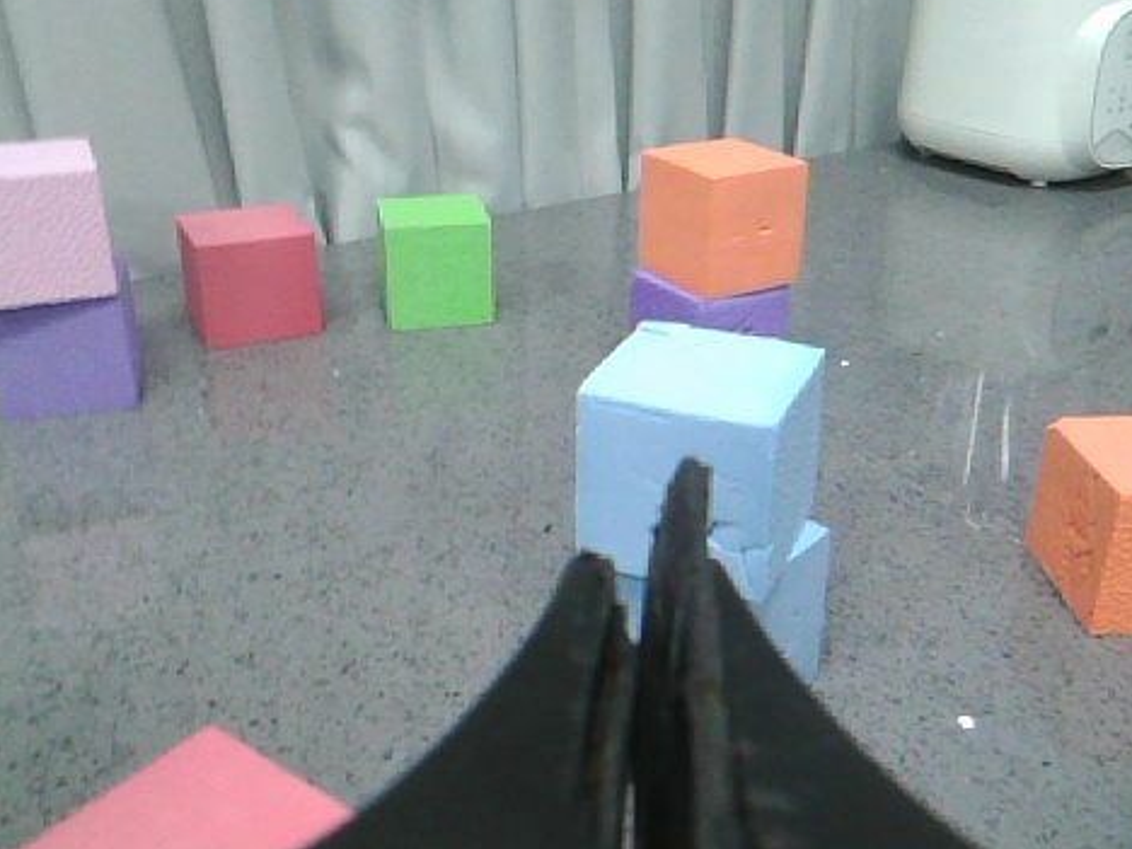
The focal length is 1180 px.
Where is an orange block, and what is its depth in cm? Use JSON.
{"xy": [722, 201], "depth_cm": 55.5}
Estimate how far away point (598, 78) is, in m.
0.915
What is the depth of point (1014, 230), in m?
0.894
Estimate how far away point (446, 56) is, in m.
0.832
